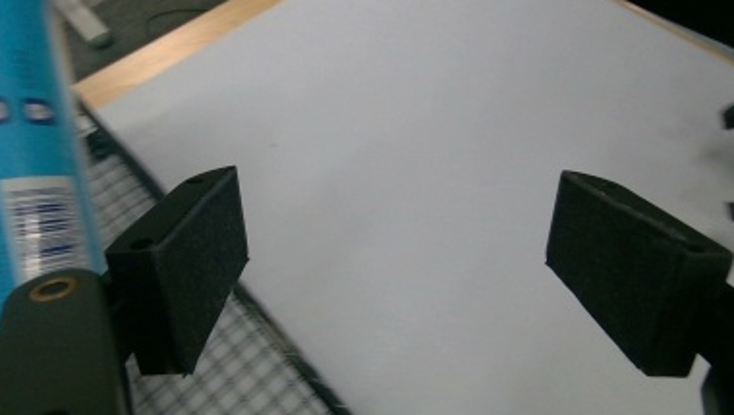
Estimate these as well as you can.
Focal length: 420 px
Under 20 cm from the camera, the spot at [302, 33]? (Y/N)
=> N
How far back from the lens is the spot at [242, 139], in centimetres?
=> 32.4
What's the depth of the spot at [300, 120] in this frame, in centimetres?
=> 33.4
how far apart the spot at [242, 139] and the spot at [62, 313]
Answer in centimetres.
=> 27.5
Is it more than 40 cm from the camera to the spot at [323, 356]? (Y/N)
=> N
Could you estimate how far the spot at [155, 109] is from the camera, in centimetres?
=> 33.6
